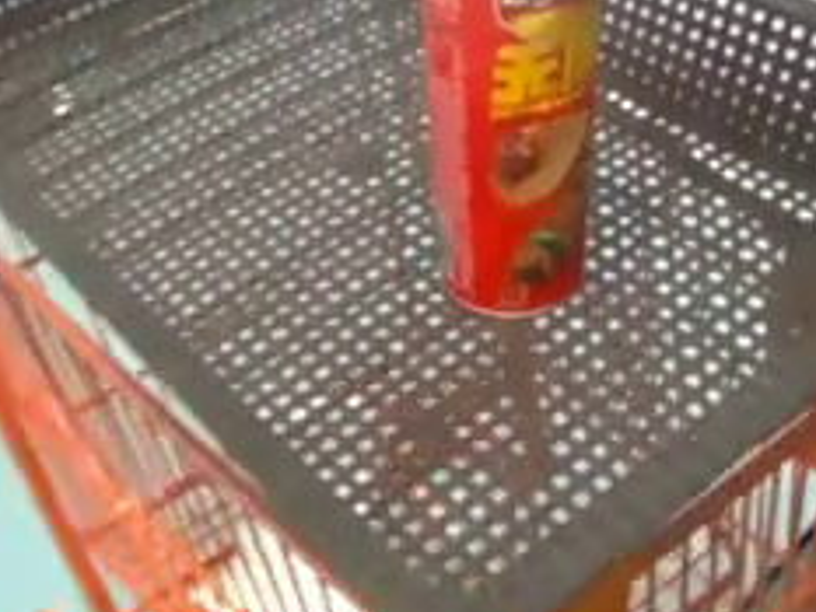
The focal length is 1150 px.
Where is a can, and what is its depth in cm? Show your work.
Location: (509, 75)
Edges: (428, 76), (596, 64)
Size in the image = sqrt((596 - 428)^2 + (76 - 64)^2) = 168 px
Actual size ≈ 6.2 cm
Distance = focal length * actual size / size in the image = 1150 * 6.2 / 168 = 42.4 cm
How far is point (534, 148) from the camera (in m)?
0.442
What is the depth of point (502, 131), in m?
0.436
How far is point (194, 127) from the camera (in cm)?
62.3
